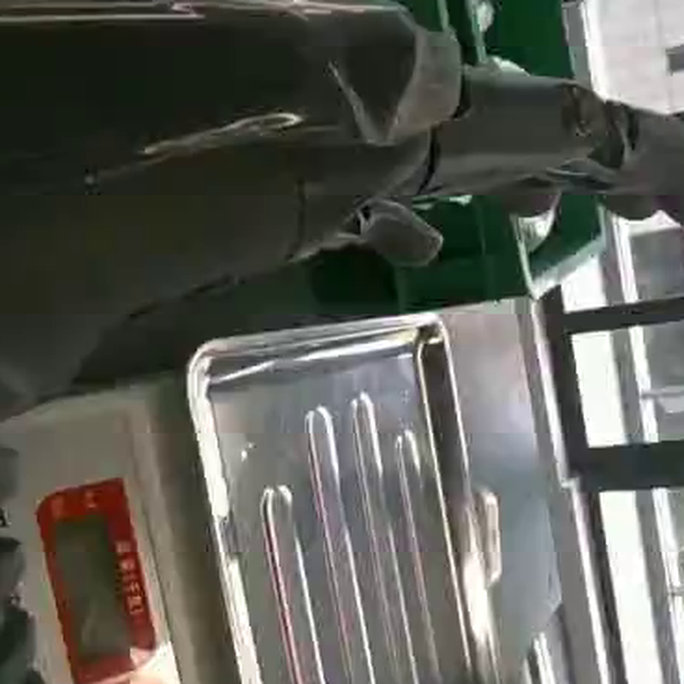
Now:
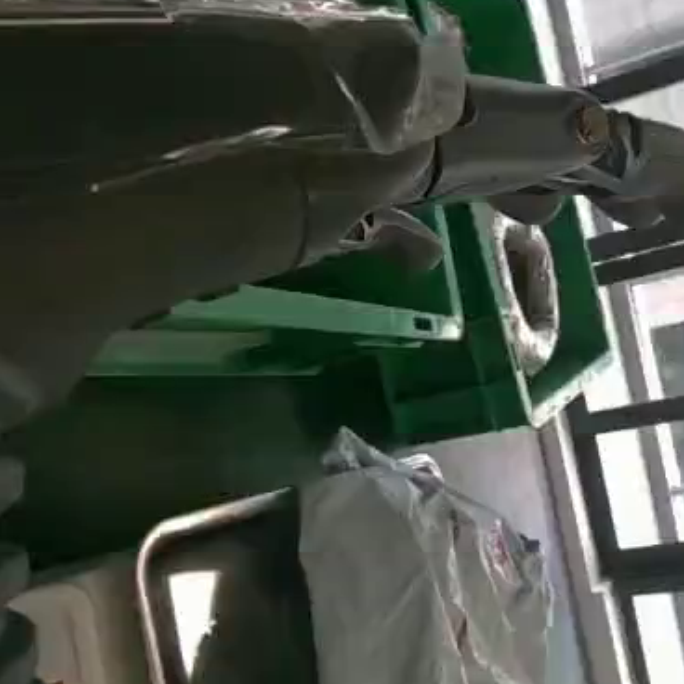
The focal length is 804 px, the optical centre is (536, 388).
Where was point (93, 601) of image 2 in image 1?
[145, 410]
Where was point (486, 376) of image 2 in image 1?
[488, 246]
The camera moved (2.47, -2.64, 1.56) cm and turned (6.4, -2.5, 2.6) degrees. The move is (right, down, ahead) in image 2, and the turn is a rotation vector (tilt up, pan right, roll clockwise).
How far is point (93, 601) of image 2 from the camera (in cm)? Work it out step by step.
Match in image 1: (145, 410)
Lens distortion: small
Corrected for the turn = (145, 410) rotated by (-6.4, 2.5, -2.6) degrees = (187, 516)
Disparity in x = 187 - 93 = 94 px
Pixels from centre = 187 - 536 = -349 px
Depth = (focal length * move right - pixels from centre * move ahead) / disparity = (804 * 2.47 - (-349) * 1.56) / 94 = (1985.88 - (-544.44)) / 94 = 2530.32 / 94 = 26.9 cm
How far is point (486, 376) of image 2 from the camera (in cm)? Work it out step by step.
Match in image 1: (488, 246)
Lens distortion: small
Corrected for the turn = (488, 246) rotated by (-6.4, 2.5, -2.6) degrees = (519, 339)
Disparity in y = 339 - 376 = -37 px
Pixels from centre = 339 - 388 = -49 px
Depth = (focal length * move down - pixels from centre * move ahead) / disparity = (804 * (-2.64) - (-49) * 1.56) / (-37) = (-2122.56 - (-76.44)) / (-37) = -2046.12 / (-37) = 55.3 cm
